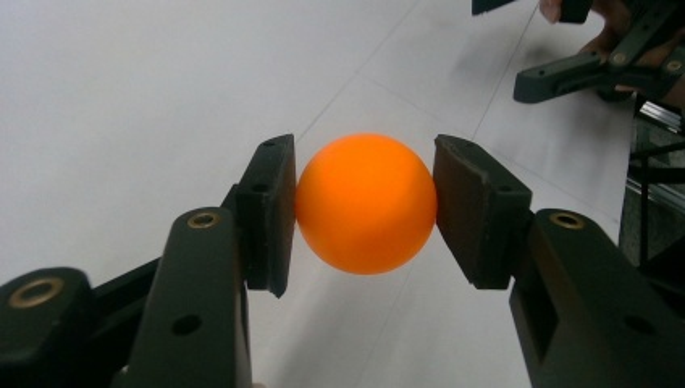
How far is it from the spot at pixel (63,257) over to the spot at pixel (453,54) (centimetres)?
28.4 cm

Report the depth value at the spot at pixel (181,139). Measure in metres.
0.194 m

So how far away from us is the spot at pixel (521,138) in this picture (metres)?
0.248 m

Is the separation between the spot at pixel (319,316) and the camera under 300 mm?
yes

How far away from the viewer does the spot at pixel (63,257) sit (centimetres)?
15.4 cm

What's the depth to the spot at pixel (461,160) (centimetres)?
9.5 cm

